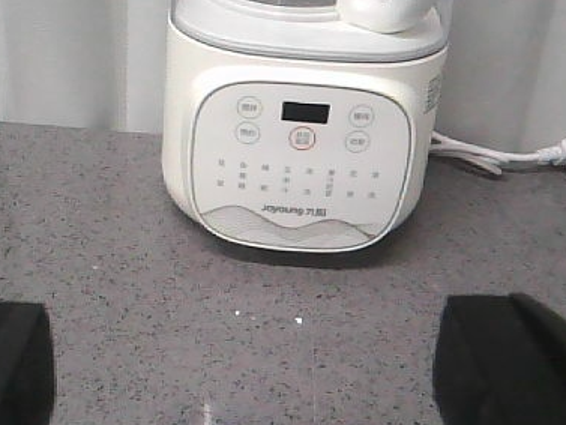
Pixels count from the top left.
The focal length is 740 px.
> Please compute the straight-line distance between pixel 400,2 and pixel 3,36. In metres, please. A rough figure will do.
0.37 m
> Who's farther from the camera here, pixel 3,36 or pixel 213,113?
pixel 3,36
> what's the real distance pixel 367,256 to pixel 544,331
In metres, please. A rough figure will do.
0.47 m
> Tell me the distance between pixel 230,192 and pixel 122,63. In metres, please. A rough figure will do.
0.23 m
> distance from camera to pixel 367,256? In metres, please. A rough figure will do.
0.57 m
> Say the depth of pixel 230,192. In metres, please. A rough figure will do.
0.51 m
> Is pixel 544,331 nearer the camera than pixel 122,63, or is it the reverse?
pixel 544,331
